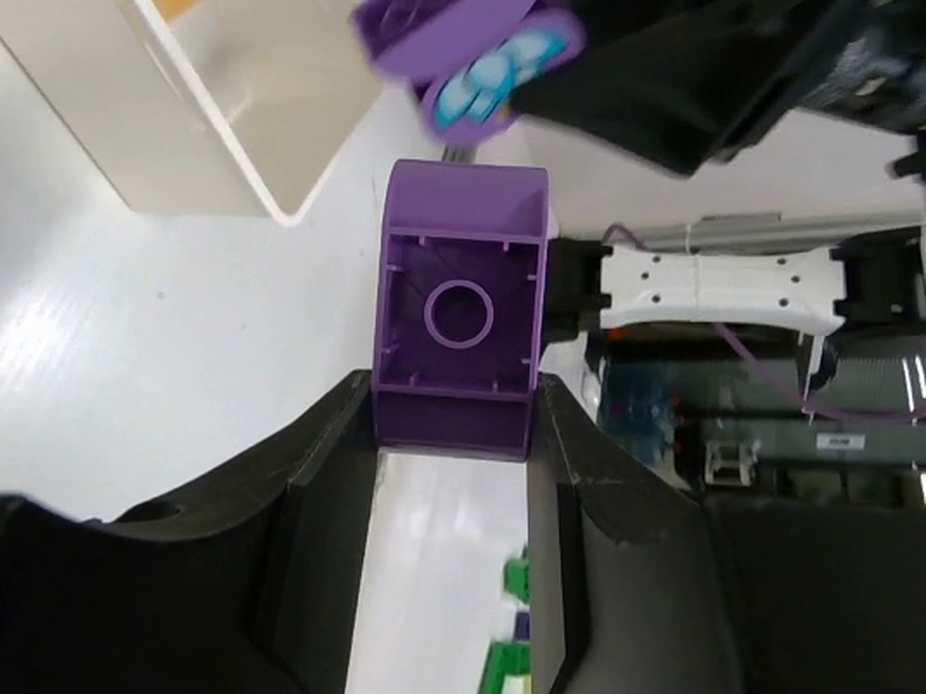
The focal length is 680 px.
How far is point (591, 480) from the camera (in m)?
0.09
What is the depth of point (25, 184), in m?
0.29
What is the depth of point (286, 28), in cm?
38.1
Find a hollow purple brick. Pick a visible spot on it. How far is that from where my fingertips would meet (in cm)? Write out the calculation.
Where the fingertips would meet: at (441, 390), depth ≈ 14.9 cm
Hollow purple brick: at (456, 303), depth ≈ 13.2 cm
Forward = object depth - fingertip depth = 13.2 - 14.9 = -1.7 cm
Right of the fingertips ≈ 0.4 cm
Down from the fingertips ≈ -1.9 cm
Total distance = √(forward² + right² + down²) = √((-1.7)² + 0.4² + (-1.9)²) = 2.6 cm
